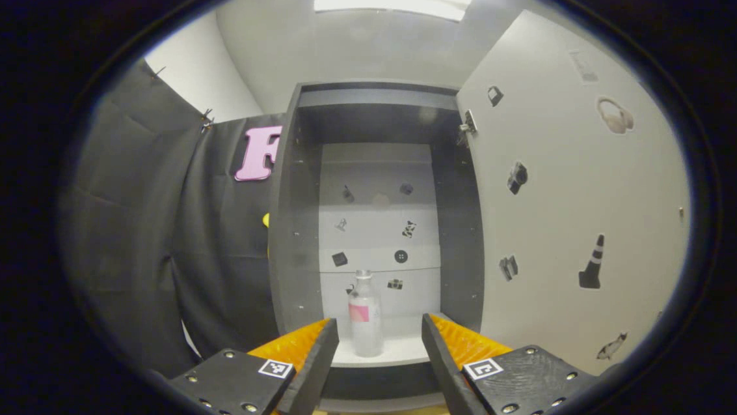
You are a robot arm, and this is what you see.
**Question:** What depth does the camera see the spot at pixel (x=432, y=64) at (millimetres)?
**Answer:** Roughly 1712 mm.

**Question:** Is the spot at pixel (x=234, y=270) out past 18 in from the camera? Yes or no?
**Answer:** Yes

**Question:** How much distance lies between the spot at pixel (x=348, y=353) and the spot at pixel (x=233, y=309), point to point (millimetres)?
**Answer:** Approximately 666 mm.

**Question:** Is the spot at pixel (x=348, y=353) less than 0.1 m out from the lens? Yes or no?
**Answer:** No

